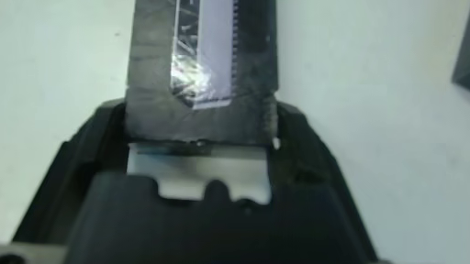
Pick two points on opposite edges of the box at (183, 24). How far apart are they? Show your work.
Physical span ≈ 5.3 cm
Edges: (133, 23), (276, 27)
Span in the image = sqrt((276 - 133)^2 + (27 - 23)^2) = 143 px
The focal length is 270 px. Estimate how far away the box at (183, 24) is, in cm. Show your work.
Distance = focal length * physical span / span in the image = 270 * 5.3 / 143 = 10.0 cm
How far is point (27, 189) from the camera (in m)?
0.12
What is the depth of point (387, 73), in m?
0.13
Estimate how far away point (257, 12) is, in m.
0.10
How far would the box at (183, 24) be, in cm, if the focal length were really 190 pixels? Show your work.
Distance = focal length * physical span / span in the image = 190 * 5.3 / 143 = 7.0 cm
